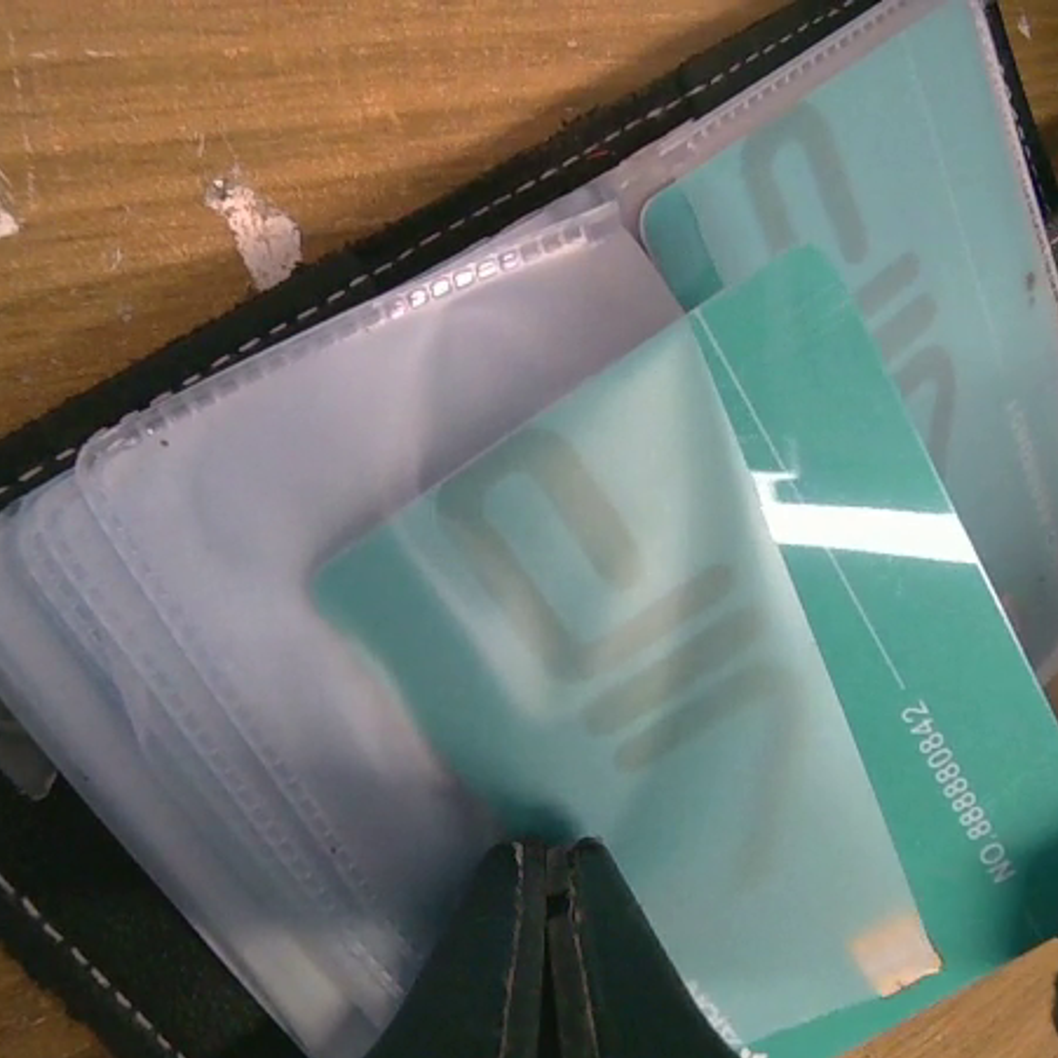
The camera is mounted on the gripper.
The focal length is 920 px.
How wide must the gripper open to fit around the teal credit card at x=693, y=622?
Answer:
about 5.3 cm
